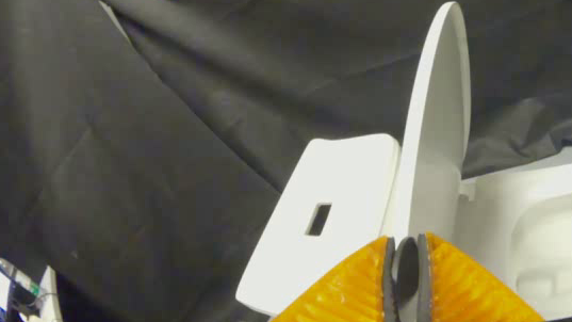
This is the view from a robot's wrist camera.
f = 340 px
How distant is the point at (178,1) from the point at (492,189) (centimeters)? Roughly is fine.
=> about 109 cm
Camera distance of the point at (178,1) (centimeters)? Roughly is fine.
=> about 99 cm
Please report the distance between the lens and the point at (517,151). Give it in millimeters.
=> about 1017 mm
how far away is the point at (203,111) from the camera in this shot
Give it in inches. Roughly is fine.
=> about 51 in
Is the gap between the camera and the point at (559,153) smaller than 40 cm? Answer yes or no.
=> no
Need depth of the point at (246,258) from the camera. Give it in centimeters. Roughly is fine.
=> about 140 cm
